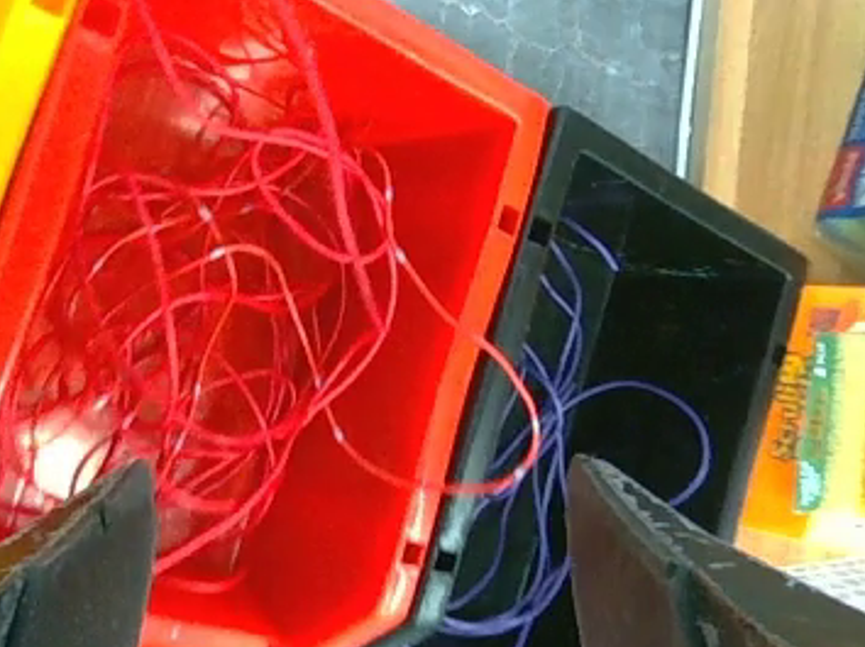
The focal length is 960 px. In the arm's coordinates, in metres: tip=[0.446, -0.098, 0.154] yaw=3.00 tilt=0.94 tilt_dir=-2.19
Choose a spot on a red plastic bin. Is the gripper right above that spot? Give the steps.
Red plastic bin: pixel (333, 562)
Going straight down, the gripper lands at: (104, 407)
Gap right in the image: about 0.047 m
Gap up in the image: about -0.040 m
Image right, in the arm's axes = (cos(yaw), sin(yaw)) = (cos(3.00), sin(3.00)) = (-0.990, 0.141)
Image up, in the arm's axes = (-sin(yaw), cos(yaw)) = (-0.141, -0.990)
Move = gap right * image right + gap up * image up = 0.047 * (-0.990, 0.141) + (-0.040) * (-0.141, -0.990) = (-0.041, 0.046) m
Goal = tip + move = (0.446, -0.098) + (-0.041, 0.046) = (0.405, -0.052) m
Distance to move = sqrt((-0.041)^2 + 0.046^2) = 0.062 m
Lined up (within 0.02 m)? 0.062 >= 0.02, so no
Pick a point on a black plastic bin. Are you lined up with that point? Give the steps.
Black plastic bin: pixel (695, 313)
Going straight down, the gripper lands at: (104, 407)
Gap right in the image: about 0.196 m
Gap up in the image: about 0.024 m
Image right, in the arm's axes = (cos(yaw), sin(yaw)) = (cos(3.00), sin(3.00)) = (-0.990, 0.141)
Image up, in the arm's axes = (-sin(yaw), cos(yaw)) = (-0.141, -0.990)
Move = gap right * image right + gap up * image up = 0.196 * (-0.990, 0.141) + 0.024 * (-0.141, -0.990) = (-0.197, 0.004) m
Goal = tip + move = (0.446, -0.098) + (-0.197, 0.004) = (0.249, -0.094) m
Distance to move = sqrt((-0.197)^2 + 0.004^2) = 0.197 m
Lined up (within 0.02 m)? 0.197 >= 0.02, so no
